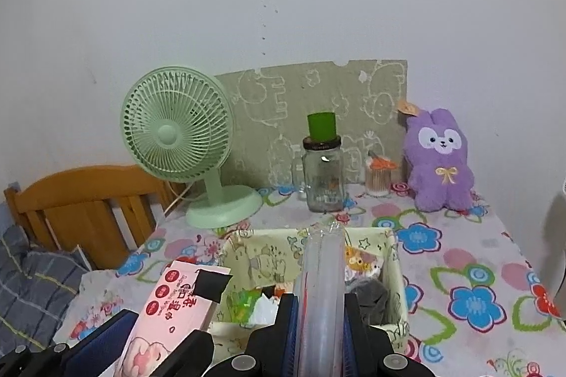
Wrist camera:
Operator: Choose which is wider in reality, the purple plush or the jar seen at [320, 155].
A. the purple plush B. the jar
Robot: A
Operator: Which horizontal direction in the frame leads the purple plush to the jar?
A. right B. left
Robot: B
